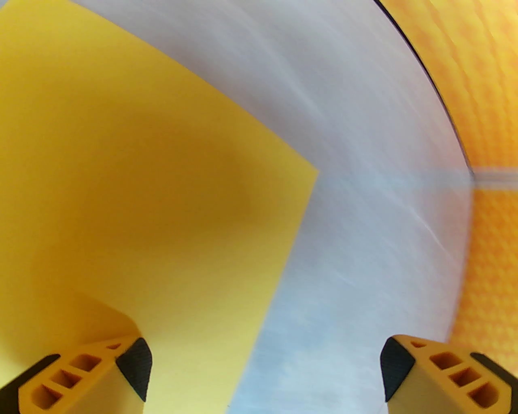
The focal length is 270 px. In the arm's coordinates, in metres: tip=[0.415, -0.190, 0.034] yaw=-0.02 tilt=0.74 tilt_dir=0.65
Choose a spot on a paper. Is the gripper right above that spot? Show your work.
Paper: pixel (151, 206)
Where the gripper would land: (208, 319)
Error right in the picture ≈ -0.023 m
Error up in the picture ≈ 0.050 m
Picture right, in the arm's axes = (cos(yaw), sin(yaw)) = (cos(-0.02), sin(-0.02)) = (1.000, -0.020)
Picture up, in the arm's axes = (-sin(yaw), cos(yaw)) = (0.020, 1.000)
Move = error right × picture right + error up × picture up = -0.023 × (1.000, -0.020) + 0.050 × (0.020, 1.000) = (-0.022, 0.050) m
New position = tip + move = (0.415, -0.190) + (-0.022, 0.050) = (0.393, -0.140) m
Length of the move = √((-0.022)² + 0.050²) = 0.055 m
Lined up (within 0.02 m)? 0.055 ≥ 0.02, so no
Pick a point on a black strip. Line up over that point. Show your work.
Black strip: pixel (403, 36)
Where the gripper would land: (208, 319)
Error right in the picture ≈ 0.282 m
Error up in the picture ≈ 0.295 m
Picture right, in the arm's axes = (cos(yaw), sin(yaw)) = (cos(-0.02), sin(-0.02)) = (1.000, -0.020)
Picture up, in the arm's axes = (-sin(yaw), cos(yaw)) = (0.020, 1.000)
Move = error right × picture right + error up × picture up = 0.282 × (1.000, -0.020) + 0.295 × (0.020, 1.000) = (0.288, 0.289) m
New position = tip + move = (0.415, -0.190) + (0.288, 0.289) = (0.703, 0.099) m
Length of the move = √(0.288² + 0.289²) = 0.408 m
Lined up already (within 0.02 m)? 0.408 ≥ 0.02, so no
